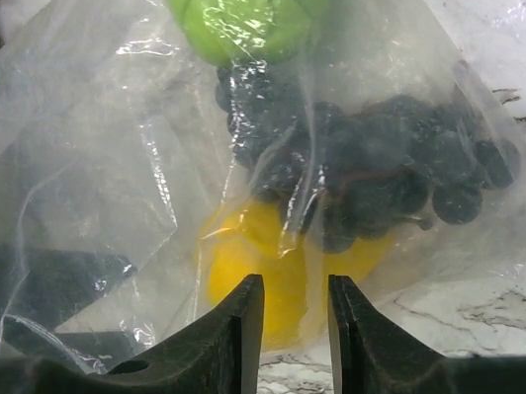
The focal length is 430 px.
**Question:** Horizontally speaking, is the green ball at 238,24 right of the tool tip?
**Answer:** No

**Question:** The yellow plastic fruit at 244,249 is to the right of the end effector, true?
**Answer:** No

**Question:** How far is the green ball at 238,24 from where the picture was taken, in cm?
**Answer:** 15.3 cm

**Question:** How far forward until the jaws are level with the yellow plastic fruit at 244,249, in cm?
**Answer:** 2.9 cm

